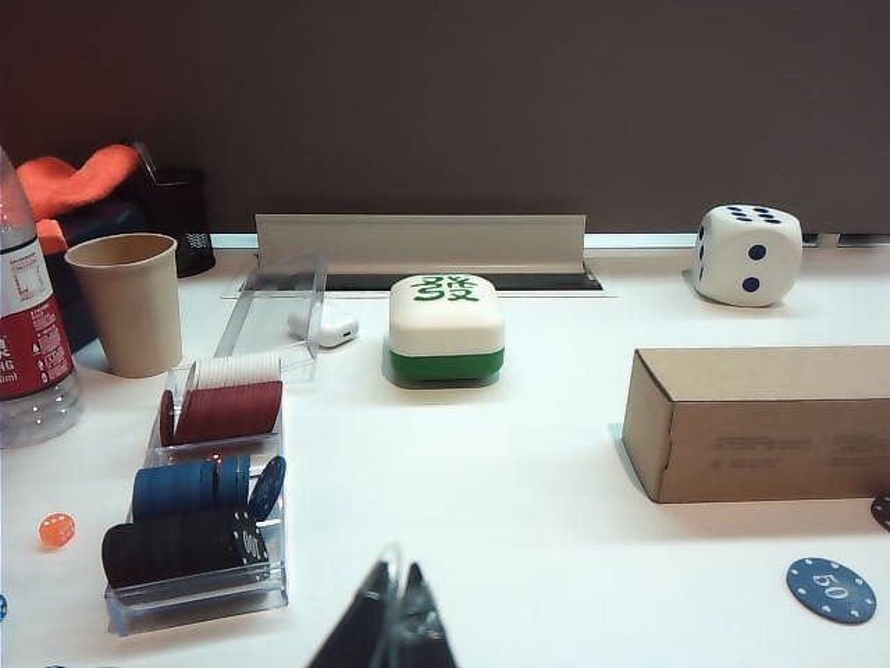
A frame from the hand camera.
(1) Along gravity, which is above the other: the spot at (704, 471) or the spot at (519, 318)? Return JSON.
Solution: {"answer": "spot at (704, 471)"}
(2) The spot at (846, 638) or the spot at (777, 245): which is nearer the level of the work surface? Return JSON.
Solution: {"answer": "spot at (846, 638)"}
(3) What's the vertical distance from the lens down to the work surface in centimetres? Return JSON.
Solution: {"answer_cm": 24.4}
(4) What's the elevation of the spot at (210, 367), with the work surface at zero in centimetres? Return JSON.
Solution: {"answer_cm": 3.8}
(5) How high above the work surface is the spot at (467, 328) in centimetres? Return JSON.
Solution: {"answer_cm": 5.0}
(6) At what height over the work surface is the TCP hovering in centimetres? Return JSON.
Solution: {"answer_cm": 16.8}
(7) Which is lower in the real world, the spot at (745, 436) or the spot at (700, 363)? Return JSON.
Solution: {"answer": "spot at (745, 436)"}
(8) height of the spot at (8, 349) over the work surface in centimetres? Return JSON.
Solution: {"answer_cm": 6.9}
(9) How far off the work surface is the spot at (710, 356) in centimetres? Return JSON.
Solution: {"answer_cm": 6.6}
